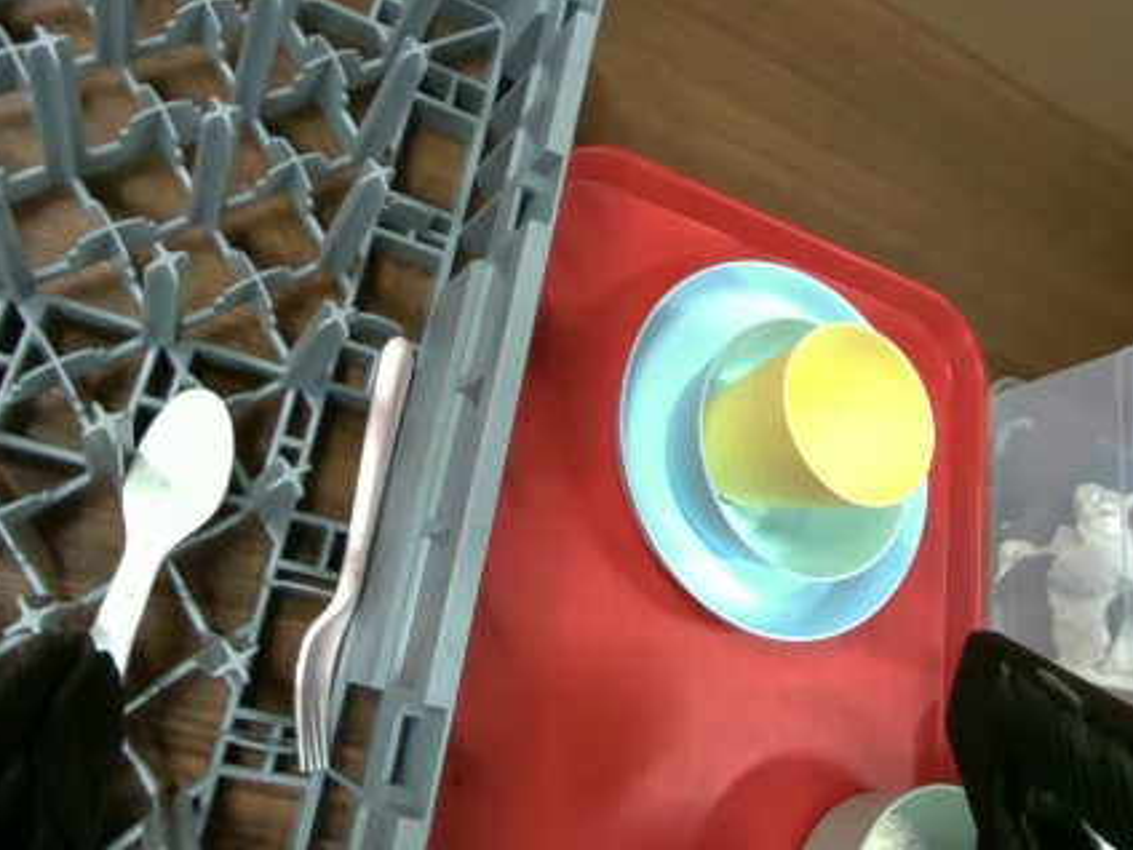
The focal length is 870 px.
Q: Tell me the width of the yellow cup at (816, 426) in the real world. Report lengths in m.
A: 0.093 m, roughly.
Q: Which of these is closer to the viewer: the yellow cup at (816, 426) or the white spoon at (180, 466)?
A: Should be the white spoon.
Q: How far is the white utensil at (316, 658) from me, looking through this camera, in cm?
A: The depth is 31.3 cm.
